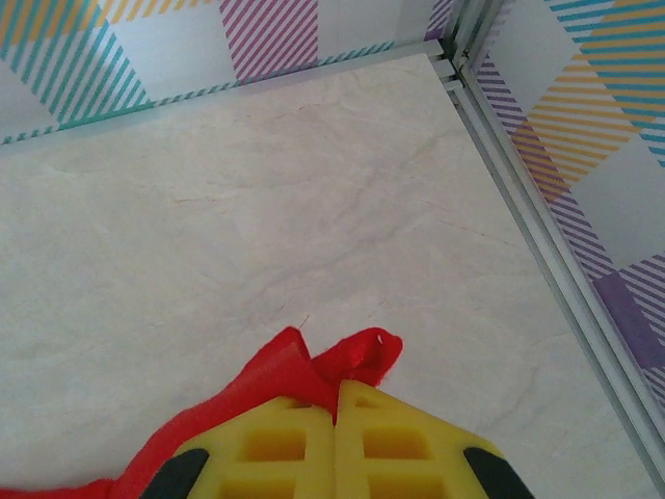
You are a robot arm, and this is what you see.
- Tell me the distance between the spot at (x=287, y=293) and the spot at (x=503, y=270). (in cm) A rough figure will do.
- Roughly 18 cm in a straight line.
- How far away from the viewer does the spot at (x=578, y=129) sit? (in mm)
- I'd say 362 mm.
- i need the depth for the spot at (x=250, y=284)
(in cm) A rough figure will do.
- That's 33 cm.
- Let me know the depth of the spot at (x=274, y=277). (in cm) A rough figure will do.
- Somewhere near 34 cm.
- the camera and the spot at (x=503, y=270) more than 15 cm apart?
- yes
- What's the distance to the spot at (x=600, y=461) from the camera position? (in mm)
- That's 299 mm.
